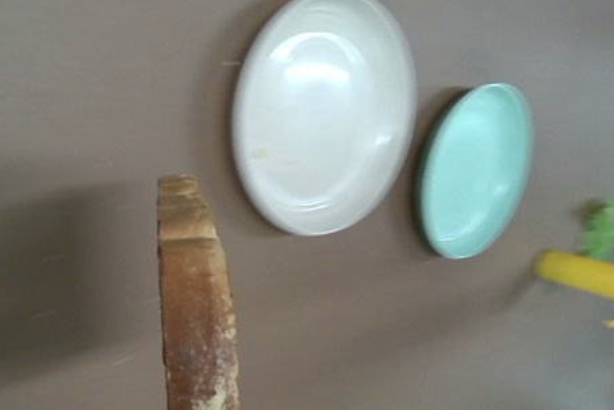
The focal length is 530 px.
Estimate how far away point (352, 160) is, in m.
0.494
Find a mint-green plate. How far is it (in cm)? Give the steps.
Pixel: (479, 150)
Edge pixels: (460, 258), (489, 84)
Size in the image = √((489 - 460)² + (258 - 84)²) = 176 px
Physical size ≈ 19.9 cm
Distance from the camera = focal length · physical size / size in the image = 530 · 19.9 / 176 = 59.9 cm
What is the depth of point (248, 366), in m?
0.508
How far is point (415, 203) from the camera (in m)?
0.588
